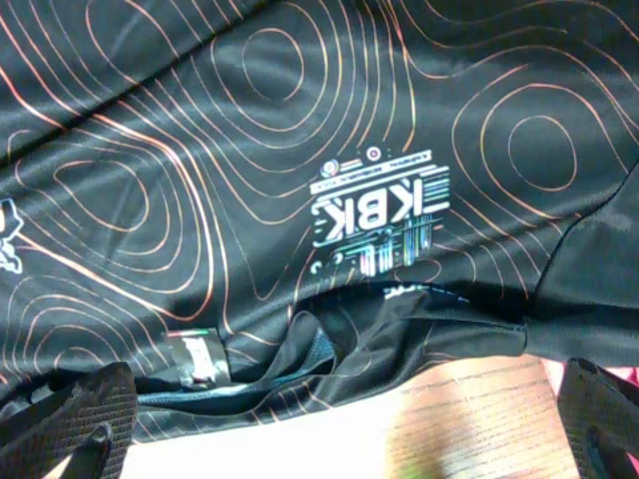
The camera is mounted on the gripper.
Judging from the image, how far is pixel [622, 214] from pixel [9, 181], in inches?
13.0 inches.

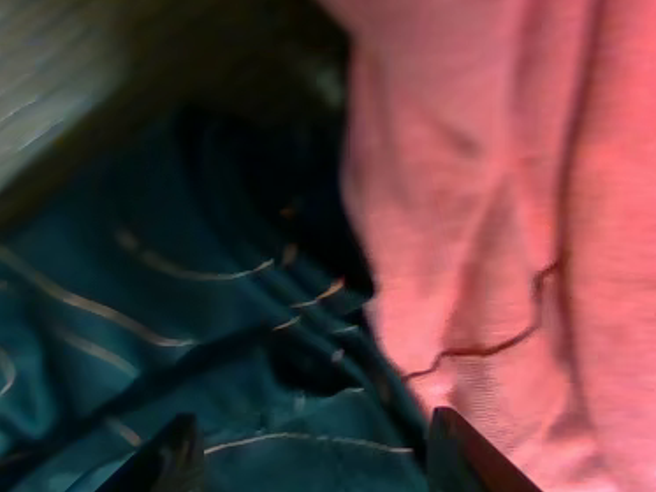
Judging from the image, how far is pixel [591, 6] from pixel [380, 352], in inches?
3.2 inches.

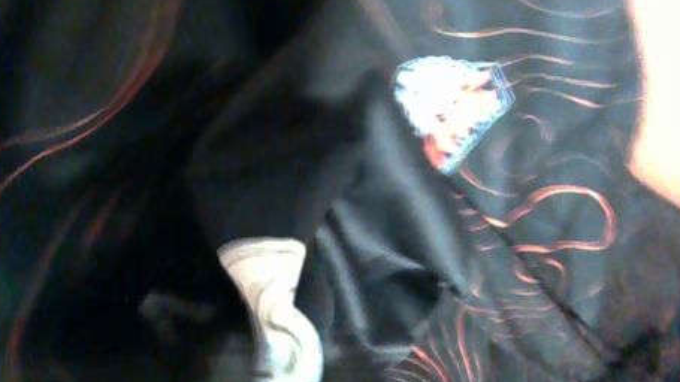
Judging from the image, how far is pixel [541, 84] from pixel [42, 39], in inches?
8.5 inches.

